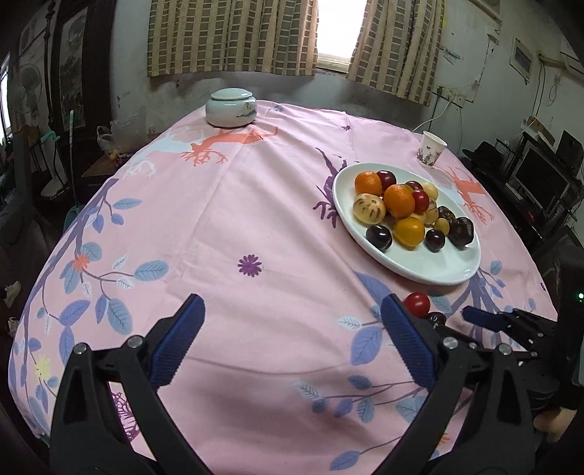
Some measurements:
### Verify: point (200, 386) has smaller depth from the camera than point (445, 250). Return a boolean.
true

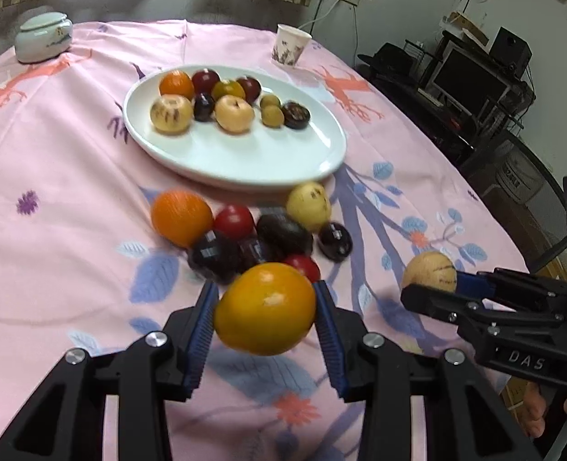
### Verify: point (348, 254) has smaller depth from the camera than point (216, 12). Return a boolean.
true

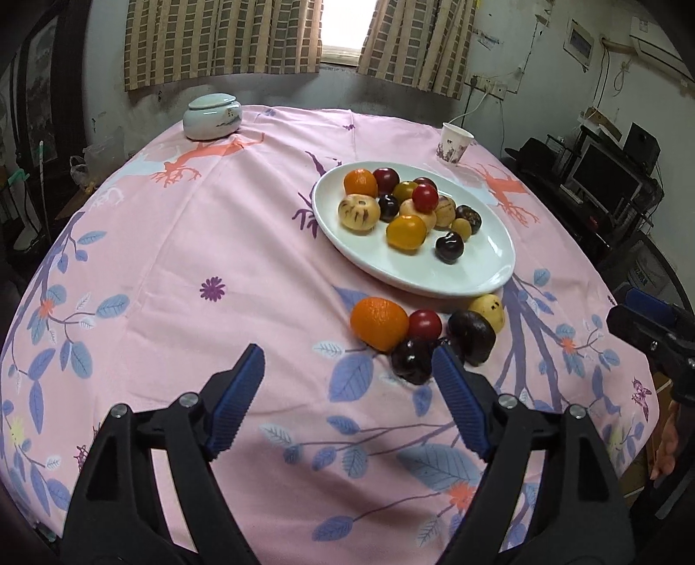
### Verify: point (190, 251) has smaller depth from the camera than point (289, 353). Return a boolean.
false

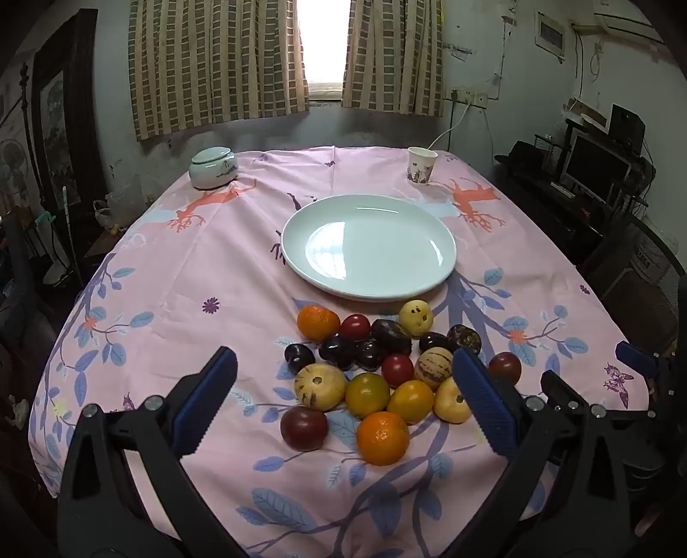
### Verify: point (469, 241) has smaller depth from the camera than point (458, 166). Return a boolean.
true

